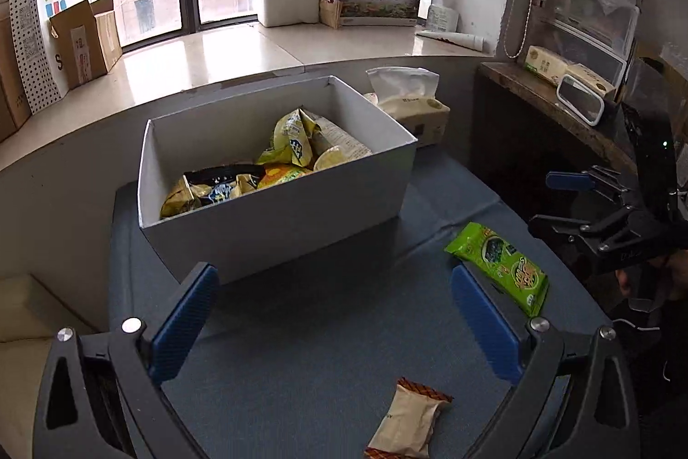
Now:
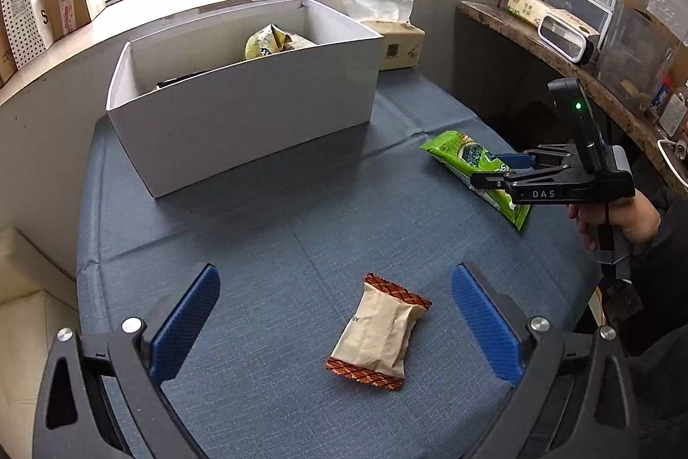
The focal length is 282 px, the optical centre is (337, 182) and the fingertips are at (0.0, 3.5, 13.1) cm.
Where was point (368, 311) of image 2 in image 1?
[399, 409]
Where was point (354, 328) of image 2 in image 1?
[387, 423]
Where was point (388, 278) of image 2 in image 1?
[418, 380]
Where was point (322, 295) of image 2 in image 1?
[360, 395]
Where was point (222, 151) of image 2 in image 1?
[258, 257]
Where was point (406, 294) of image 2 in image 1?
[433, 392]
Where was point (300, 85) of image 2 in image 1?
[337, 197]
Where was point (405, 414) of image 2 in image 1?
out of view
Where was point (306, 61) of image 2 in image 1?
[343, 174]
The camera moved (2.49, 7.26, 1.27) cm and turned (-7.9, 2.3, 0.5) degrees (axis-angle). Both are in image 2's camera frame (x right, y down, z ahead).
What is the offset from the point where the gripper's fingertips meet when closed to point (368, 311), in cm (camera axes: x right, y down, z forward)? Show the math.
Match in image 1: (399, 409)
Lens distortion: too large to triangulate
Depth ≈ 19.3 cm
Right of the camera ≈ 2.3 cm
Down from the camera ≈ 9.5 cm
From the fingertips = (right, down, depth) − fingertips = (2.3, 9.5, 19.3) − (0.0, 3.5, 13.1) = (2.3, 6.0, 6.2) cm
Between the fingers? no
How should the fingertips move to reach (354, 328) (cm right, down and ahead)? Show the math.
Match in image 1: (387, 423)
Lens distortion: too large to triangulate
Depth ≈ 18.5 cm
Right of the camera ≈ 1.2 cm
Down from the camera ≈ 10.5 cm
From the fingertips = (right, down, depth) − fingertips = (1.2, 10.5, 18.5) − (0.0, 3.5, 13.1) = (1.2, 7.0, 5.4) cm
Between the fingers? no
